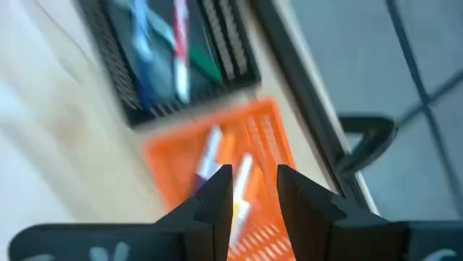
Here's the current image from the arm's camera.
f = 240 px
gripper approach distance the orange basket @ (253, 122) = 13cm
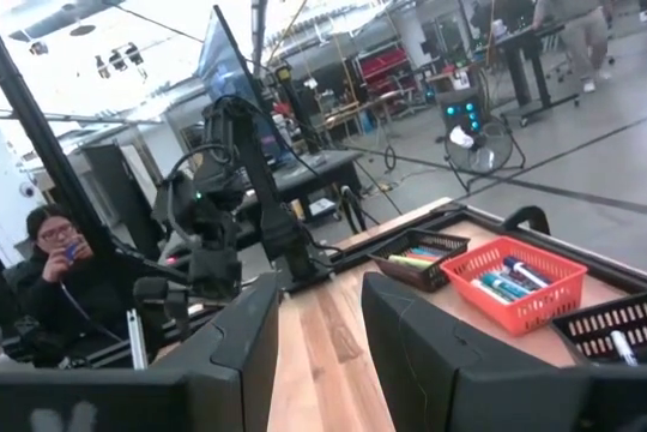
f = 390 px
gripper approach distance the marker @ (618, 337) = 22cm
